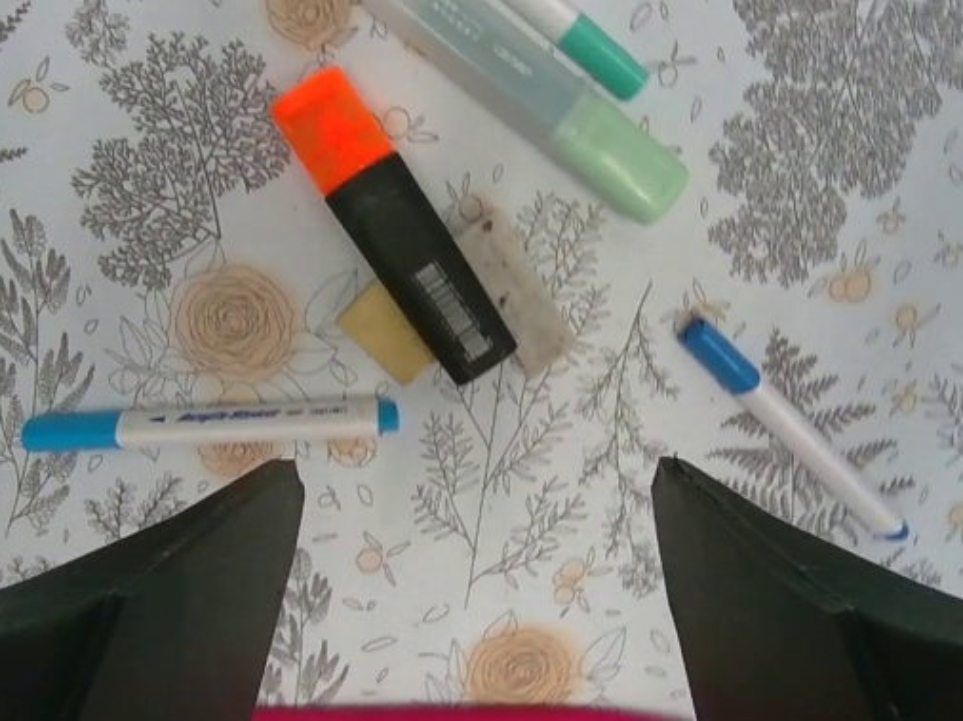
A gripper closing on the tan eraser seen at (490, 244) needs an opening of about 16 mm.
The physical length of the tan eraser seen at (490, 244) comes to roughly 54 mm.
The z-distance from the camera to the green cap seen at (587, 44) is 235 mm.
